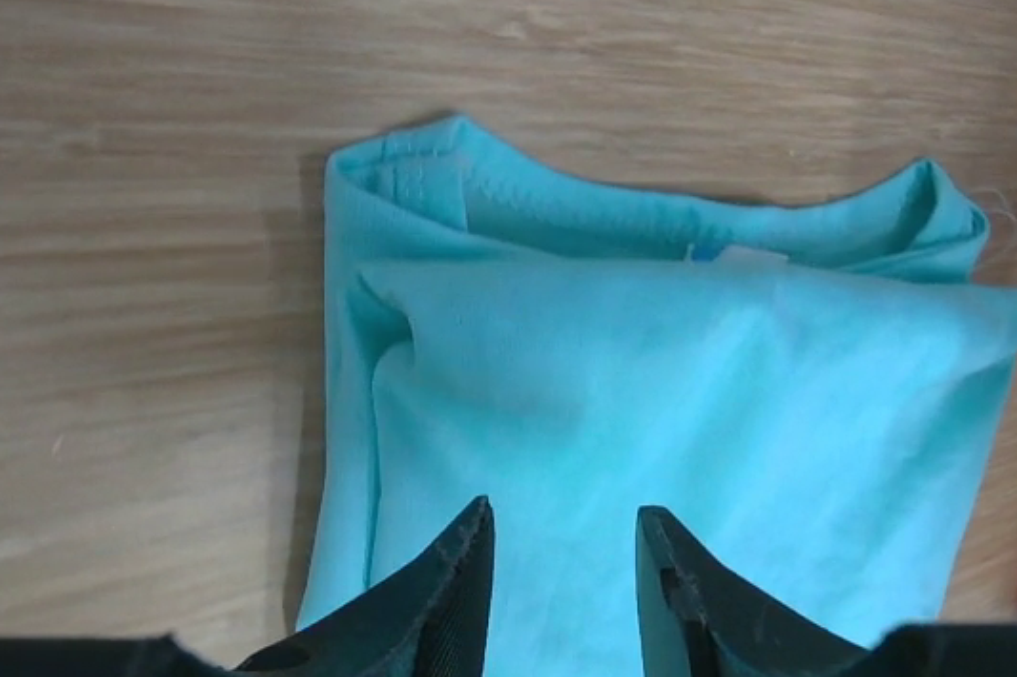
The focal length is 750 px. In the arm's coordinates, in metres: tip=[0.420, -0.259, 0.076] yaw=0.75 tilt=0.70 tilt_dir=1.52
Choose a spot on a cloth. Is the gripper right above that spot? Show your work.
Cloth: pixel (539, 351)
Going straight down, the gripper lands at: (505, 459)
Offset right in the picture: about 0.006 m
Offset up in the picture: about 0.026 m
Picture right, in the arm's axes = (cos(yaw), sin(yaw)) = (cos(0.75), sin(0.75)) = (0.732, 0.682)
Picture up, in the arm's axes = (-sin(yaw), cos(yaw)) = (-0.682, 0.732)
Move = offset right * picture right + offset up * picture up = 0.006 * (0.732, 0.682) + 0.026 * (-0.682, 0.732) = (-0.013, 0.023) m
Goal = tip + move = (0.420, -0.259) + (-0.013, 0.023) = (0.407, -0.236) m
Distance to move = sqrt((-0.013)^2 + 0.023^2) = 0.026 m
Lined up (within 0.02 m)? 0.026 >= 0.02, so no
